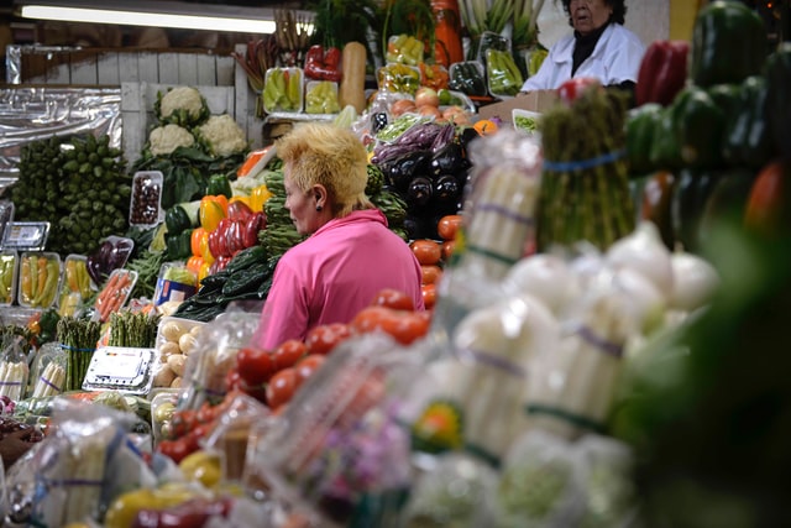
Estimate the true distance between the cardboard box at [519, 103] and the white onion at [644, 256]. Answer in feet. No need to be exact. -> approx. 11 feet
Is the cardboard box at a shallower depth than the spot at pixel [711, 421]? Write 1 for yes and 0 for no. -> 0
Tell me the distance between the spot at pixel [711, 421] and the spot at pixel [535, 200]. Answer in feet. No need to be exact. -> approx. 2 feet
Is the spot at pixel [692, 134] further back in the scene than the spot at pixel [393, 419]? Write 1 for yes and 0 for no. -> 1
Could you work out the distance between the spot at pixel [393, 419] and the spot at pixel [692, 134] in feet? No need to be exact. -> approx. 2 feet
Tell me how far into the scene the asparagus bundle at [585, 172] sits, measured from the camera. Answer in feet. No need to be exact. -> approx. 6 feet
